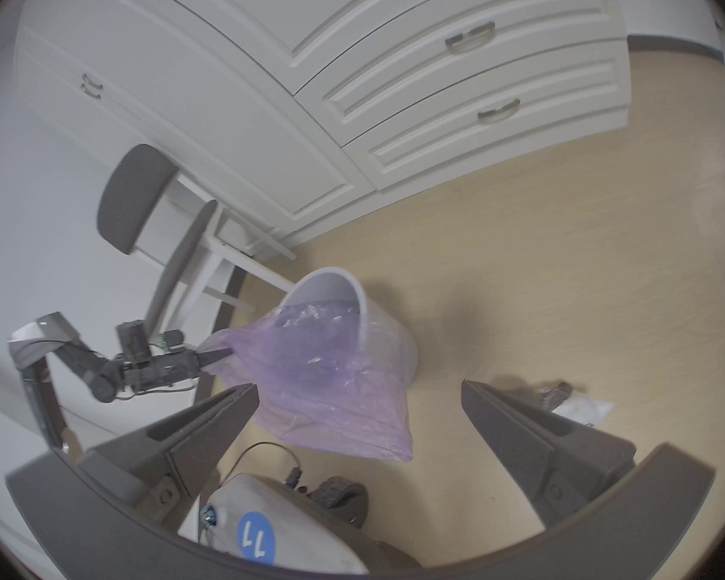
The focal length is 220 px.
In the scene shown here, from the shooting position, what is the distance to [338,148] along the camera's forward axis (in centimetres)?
52.9

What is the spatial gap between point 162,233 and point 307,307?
0.85 metres

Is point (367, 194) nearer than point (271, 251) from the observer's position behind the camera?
Yes

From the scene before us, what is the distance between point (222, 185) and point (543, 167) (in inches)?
39.39

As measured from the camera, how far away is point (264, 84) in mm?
363

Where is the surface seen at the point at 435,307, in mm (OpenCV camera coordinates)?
(165, 40, 487)

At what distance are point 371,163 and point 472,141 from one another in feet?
0.91

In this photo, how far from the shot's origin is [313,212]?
770 millimetres

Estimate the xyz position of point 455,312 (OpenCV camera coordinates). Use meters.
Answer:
(0.198, 0.050, 0.454)

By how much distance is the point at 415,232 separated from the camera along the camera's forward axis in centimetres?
60.6

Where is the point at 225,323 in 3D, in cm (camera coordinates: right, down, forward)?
(-76.7, 19.6, 111.5)

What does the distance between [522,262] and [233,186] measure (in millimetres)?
891

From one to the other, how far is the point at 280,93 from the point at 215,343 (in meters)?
0.57

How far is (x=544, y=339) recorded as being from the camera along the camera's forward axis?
327 mm

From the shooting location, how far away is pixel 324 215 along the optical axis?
30.92 inches

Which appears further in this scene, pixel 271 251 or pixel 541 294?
pixel 271 251

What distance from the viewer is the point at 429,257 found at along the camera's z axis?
1.796 feet

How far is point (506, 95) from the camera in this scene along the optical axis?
1.089 ft

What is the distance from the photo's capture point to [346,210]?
765mm

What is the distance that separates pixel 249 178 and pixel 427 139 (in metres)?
0.57

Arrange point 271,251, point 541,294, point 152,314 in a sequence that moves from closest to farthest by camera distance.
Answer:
point 541,294, point 152,314, point 271,251

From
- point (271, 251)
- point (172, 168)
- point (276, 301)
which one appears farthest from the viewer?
point (271, 251)

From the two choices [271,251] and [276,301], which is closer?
[276,301]
